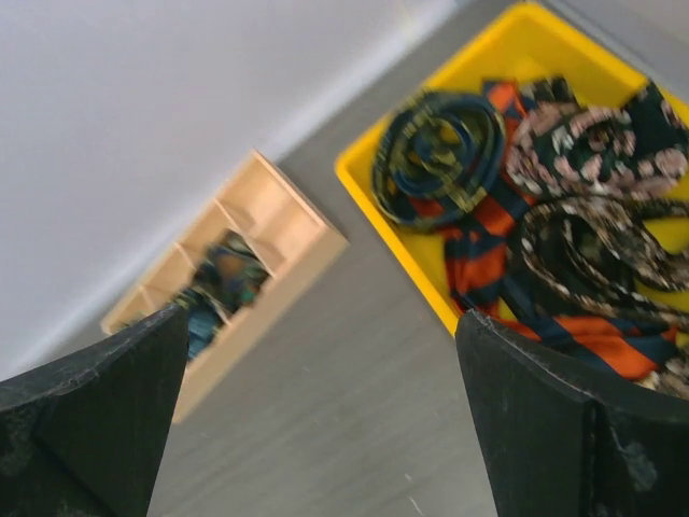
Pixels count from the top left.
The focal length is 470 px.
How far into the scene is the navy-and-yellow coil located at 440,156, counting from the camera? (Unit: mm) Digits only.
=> 463
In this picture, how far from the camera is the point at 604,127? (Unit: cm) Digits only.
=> 37.7
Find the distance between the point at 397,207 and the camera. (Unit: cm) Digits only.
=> 48.4
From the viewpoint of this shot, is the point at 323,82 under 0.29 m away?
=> nope
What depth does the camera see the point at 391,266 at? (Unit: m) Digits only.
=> 0.497
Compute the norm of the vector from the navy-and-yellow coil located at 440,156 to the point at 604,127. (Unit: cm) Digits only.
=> 14.2
